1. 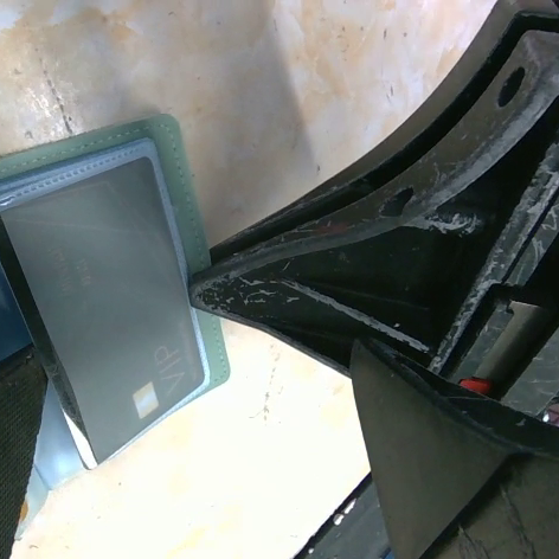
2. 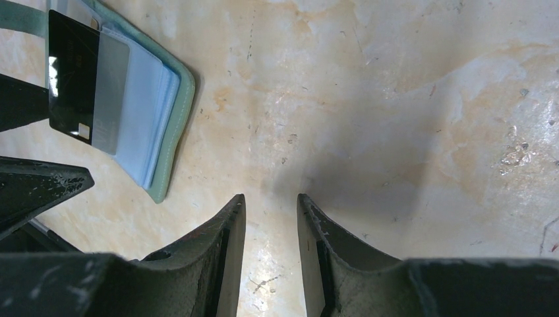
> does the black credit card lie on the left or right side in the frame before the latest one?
Left
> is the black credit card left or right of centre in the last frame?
Left
